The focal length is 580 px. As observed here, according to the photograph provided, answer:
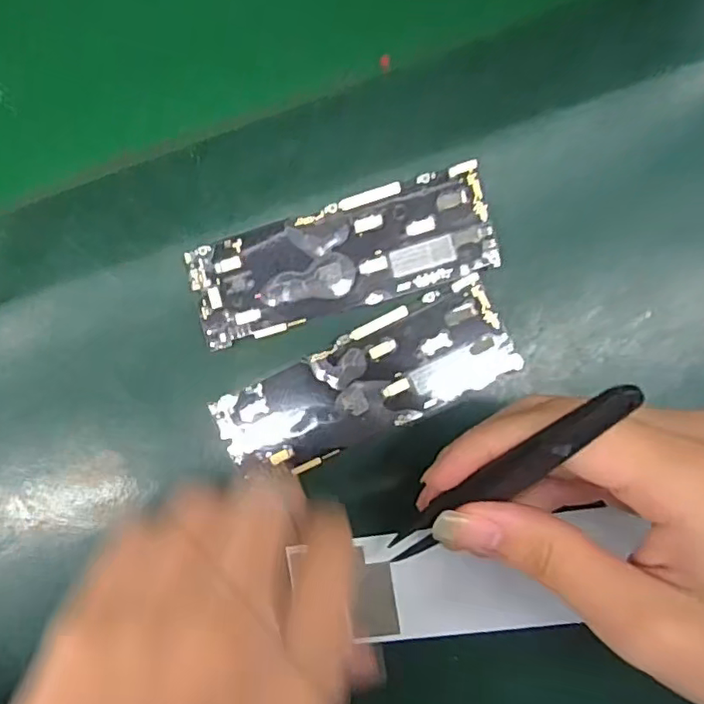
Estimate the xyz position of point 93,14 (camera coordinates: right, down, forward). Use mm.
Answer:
(-127, -163, 283)

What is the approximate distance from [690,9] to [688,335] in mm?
122

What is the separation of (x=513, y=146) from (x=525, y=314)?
0.067 meters

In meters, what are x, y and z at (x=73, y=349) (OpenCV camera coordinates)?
(-0.128, -0.001, 0.251)

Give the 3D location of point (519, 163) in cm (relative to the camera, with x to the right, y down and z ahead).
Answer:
(6.3, -7.4, 26.6)

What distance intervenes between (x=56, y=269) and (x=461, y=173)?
0.585ft

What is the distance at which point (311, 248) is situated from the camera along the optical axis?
0.843 ft

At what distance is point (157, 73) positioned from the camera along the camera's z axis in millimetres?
286

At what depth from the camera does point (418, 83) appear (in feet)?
0.866

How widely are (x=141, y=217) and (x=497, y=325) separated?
0.518 feet

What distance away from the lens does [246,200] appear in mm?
256

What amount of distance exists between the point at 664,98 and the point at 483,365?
0.121 m

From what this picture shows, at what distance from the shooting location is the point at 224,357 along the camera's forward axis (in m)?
0.253

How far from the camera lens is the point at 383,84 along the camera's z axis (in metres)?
0.264

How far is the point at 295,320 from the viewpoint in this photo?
256 mm

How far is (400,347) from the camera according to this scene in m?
0.258

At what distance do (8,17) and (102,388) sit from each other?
0.192 metres

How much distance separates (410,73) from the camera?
264mm
